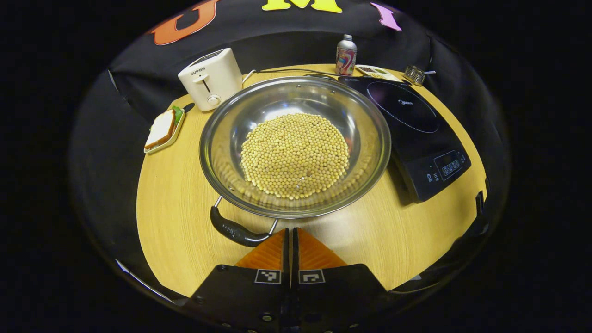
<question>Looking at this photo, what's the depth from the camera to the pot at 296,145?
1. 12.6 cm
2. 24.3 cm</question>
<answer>2</answer>
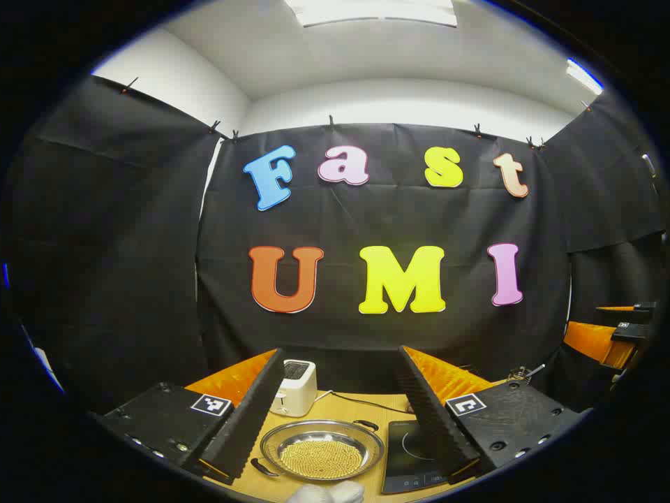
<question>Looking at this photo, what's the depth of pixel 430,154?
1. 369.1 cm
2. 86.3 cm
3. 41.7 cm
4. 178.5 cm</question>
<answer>2</answer>
